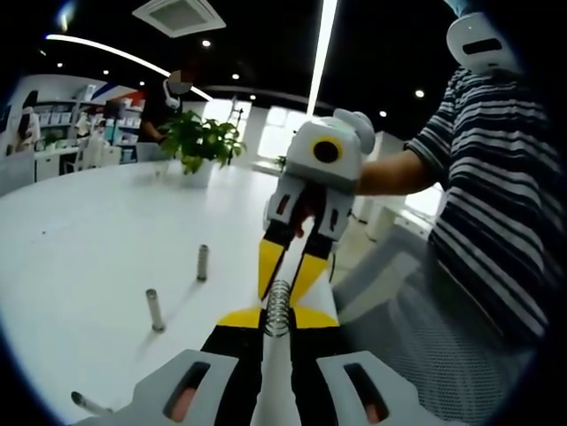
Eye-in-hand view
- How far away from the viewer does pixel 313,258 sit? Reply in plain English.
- About 0.151 metres.
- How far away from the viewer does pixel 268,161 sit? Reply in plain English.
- About 4.811 metres.
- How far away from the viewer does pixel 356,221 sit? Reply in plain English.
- About 4.666 metres.
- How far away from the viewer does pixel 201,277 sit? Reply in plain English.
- About 0.253 metres.
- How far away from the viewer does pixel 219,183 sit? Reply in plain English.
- About 0.929 metres.
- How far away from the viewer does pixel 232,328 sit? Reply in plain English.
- About 0.078 metres.
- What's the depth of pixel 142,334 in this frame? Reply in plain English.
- Maybe 0.133 metres.
